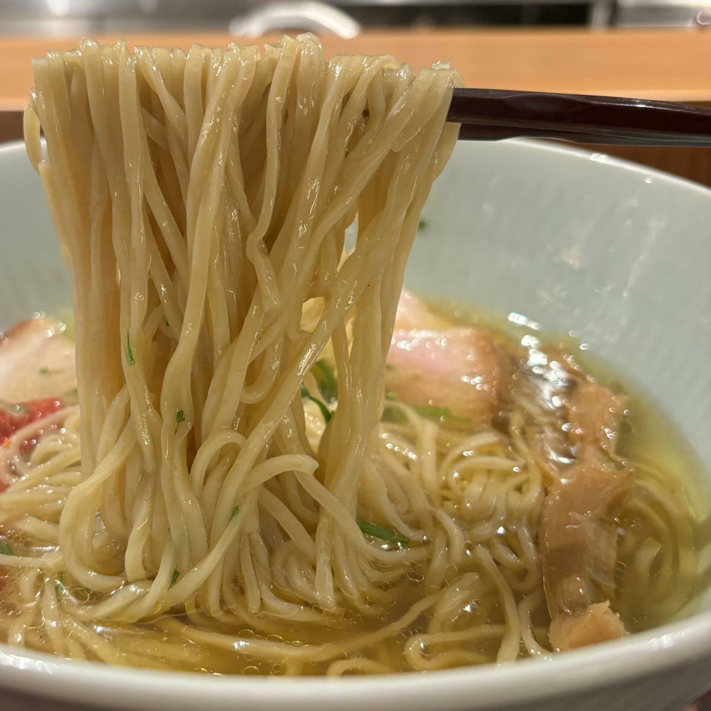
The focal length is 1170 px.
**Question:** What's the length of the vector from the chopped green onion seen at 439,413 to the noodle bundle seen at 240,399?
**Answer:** 0.083 m

